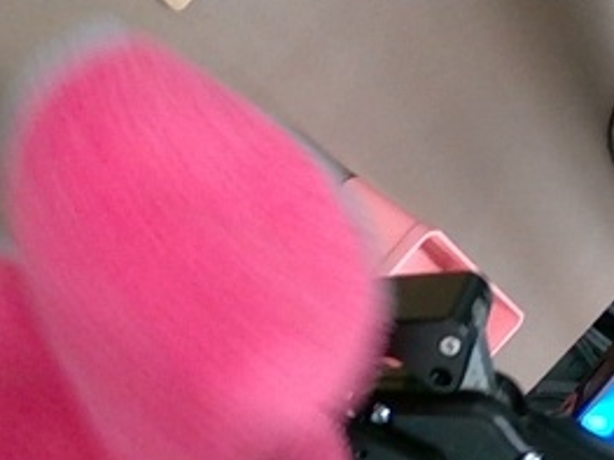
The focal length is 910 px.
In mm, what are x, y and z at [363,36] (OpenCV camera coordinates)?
(42, -140, 675)

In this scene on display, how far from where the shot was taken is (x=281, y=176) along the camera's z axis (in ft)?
0.655

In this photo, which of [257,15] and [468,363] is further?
[257,15]

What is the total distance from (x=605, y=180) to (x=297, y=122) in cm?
49.0

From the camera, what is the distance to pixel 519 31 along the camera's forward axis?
0.778 metres

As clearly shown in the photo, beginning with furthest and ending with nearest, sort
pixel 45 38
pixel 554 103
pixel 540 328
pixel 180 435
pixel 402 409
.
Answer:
pixel 540 328, pixel 554 103, pixel 45 38, pixel 402 409, pixel 180 435

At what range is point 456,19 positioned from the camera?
724 millimetres

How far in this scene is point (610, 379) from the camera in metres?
0.291

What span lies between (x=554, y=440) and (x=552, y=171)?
71.8cm

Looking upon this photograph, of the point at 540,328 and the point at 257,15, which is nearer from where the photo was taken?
the point at 257,15

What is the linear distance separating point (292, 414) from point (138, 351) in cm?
3.3

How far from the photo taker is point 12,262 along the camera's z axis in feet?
0.800

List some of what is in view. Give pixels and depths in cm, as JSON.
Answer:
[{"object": "cloth", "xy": [152, 372], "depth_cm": 18.2}]

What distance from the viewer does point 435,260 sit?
2.440 ft

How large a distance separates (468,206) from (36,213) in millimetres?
722

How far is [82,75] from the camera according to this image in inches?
8.37

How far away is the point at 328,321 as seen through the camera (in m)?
0.185

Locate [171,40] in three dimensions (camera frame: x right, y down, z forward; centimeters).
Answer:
(-8.2, -11.6, 58.2)
